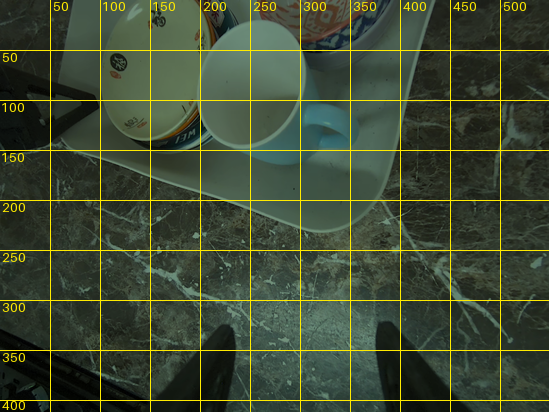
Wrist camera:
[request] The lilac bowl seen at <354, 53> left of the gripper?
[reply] No
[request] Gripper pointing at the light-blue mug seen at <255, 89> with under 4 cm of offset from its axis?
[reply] No
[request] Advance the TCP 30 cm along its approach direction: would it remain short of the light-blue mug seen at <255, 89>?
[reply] No
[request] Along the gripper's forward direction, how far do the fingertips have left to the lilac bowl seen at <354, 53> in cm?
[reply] 15.8 cm
